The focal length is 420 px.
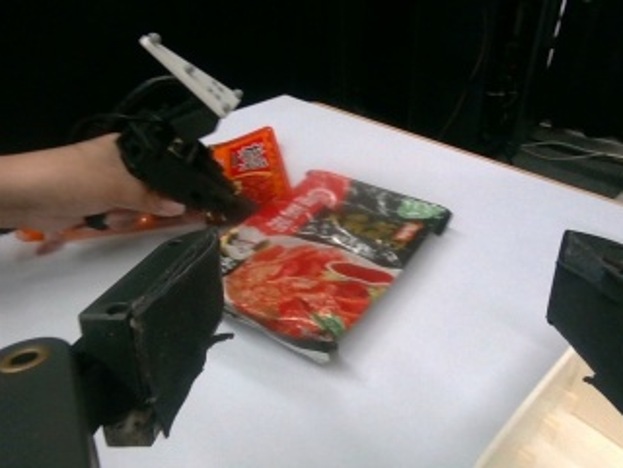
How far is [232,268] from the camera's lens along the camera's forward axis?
1.071 ft

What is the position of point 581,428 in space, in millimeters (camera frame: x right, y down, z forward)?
(150, 108, 224)

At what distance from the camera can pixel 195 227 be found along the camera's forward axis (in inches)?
16.64

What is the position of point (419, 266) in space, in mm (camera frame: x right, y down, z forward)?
(92, 27, 353)

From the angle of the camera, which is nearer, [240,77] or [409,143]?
[409,143]

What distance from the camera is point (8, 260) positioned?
1.316ft

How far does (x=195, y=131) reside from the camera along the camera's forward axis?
323mm

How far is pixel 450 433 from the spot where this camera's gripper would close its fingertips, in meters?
0.175

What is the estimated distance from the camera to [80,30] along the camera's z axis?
1.048m

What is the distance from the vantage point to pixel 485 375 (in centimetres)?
26.2

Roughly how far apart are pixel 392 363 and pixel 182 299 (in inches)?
8.92

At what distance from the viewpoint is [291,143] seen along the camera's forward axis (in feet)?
1.890

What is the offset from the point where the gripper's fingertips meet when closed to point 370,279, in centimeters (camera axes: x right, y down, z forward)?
(2.6, 2.7, 19.7)

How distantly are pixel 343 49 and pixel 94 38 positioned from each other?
818 millimetres

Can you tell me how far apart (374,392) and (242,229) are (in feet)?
0.583

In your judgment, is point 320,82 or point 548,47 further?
point 320,82

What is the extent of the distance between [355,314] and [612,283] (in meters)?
0.217

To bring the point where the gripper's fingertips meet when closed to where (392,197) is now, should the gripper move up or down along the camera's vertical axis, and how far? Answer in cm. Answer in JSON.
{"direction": "up", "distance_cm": 4.0}

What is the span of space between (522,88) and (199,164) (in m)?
1.548

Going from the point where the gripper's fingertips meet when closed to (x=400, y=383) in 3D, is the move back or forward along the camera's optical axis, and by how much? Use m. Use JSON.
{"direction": "forward", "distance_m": 0.152}

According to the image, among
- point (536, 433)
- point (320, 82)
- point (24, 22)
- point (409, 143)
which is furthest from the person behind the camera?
point (320, 82)

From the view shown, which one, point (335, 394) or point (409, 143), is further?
point (409, 143)

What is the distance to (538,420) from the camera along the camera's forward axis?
21.2 cm

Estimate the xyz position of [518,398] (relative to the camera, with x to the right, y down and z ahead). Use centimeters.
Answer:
(12.6, 10.0, 24.7)

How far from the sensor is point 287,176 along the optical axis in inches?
19.57

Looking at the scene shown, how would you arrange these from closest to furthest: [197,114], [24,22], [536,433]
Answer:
[536,433]
[197,114]
[24,22]

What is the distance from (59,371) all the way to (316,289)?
245 millimetres
